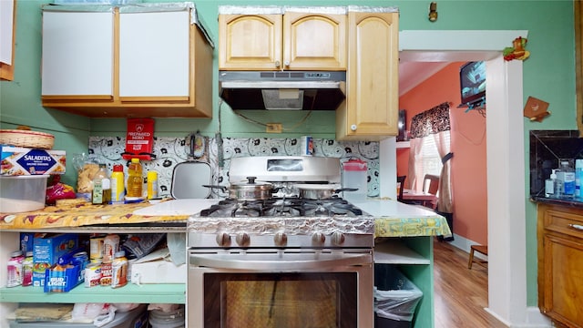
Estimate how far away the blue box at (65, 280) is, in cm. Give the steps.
Edges: (44, 278), (83, 278)
Real size ≈ 17.3 cm
Size in the image = 83 − 44 = 39 px
Focal length ≈ 260 px
Distance from the camera = focal length × real size / size in the image = 260 × 17.3 / 39 = 115.3 cm
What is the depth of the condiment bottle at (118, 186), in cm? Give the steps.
Edges: (117, 164), (118, 203)
Real size ≈ 23.6 cm
Size in the image = √((118 − 117)² + (203 − 164)²) = 39 px
Distance from the camera = focal length × real size / size in the image = 260 × 23.6 / 39 = 157.3 cm
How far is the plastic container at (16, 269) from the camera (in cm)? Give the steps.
Edges: (16, 251), (13, 287)
Real size ≈ 16.7 cm
Size in the image = √((16 − 13)² + (287 − 251)²) = 36 px
Distance from the camera = focal length × real size / size in the image = 260 × 16.7 / 36 = 120.6 cm
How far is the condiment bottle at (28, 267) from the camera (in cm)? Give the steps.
Edges: (28, 252), (26, 286)
Real size ≈ 16.1 cm
Size in the image = √((28 − 26)² + (286 − 252)²) = 34 px
Distance from the camera = focal length × real size / size in the image = 260 × 16.1 / 34 = 123.1 cm
